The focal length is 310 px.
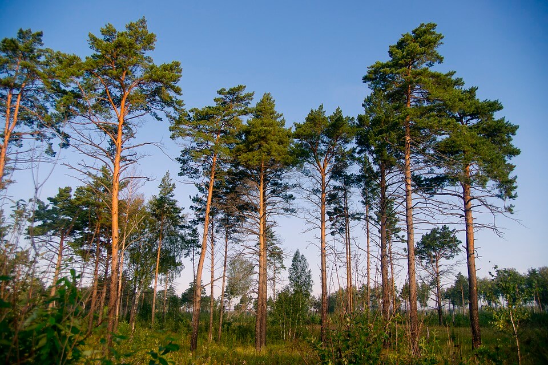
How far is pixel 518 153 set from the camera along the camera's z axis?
1454 centimetres

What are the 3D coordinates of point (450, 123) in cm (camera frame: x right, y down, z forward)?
(721, -241, 1280)

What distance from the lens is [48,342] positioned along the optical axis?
1825 millimetres

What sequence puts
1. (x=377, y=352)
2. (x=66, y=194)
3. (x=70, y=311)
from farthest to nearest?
(x=66, y=194) > (x=377, y=352) > (x=70, y=311)

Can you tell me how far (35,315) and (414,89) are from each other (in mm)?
15390

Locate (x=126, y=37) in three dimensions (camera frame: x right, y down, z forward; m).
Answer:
(-4.93, -4.85, 10.48)

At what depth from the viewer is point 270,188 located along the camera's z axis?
60.2 feet

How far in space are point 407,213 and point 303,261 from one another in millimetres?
34589

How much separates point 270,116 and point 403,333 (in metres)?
15.0

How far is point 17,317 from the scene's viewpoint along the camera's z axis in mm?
1957

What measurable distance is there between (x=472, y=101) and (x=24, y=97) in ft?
67.2

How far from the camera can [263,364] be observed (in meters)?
9.04

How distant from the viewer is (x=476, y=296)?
517 inches

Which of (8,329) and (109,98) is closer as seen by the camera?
(8,329)

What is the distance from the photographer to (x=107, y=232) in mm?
21234

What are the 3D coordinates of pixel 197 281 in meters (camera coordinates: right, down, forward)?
(-3.46, 4.50, 14.24)

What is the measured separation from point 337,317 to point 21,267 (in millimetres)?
4486

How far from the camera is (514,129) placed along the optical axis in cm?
1462

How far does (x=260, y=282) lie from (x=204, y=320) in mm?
15226

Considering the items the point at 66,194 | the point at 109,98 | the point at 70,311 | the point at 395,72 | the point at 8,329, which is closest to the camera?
the point at 8,329

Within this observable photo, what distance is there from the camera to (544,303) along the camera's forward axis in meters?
33.3

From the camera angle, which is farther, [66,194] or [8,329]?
[66,194]

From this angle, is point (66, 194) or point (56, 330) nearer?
point (56, 330)
